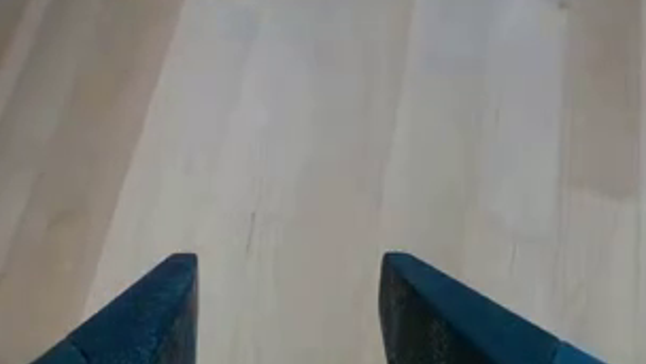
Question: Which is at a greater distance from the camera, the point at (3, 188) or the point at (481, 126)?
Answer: point at (481, 126)

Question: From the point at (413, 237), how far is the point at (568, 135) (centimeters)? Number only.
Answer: 11.5

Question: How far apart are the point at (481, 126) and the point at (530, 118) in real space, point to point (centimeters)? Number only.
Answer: 3.0

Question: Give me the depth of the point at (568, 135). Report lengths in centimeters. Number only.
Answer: 42.0

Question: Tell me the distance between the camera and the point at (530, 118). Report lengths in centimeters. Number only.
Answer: 42.0

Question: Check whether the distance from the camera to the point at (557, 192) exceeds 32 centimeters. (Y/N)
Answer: Y.

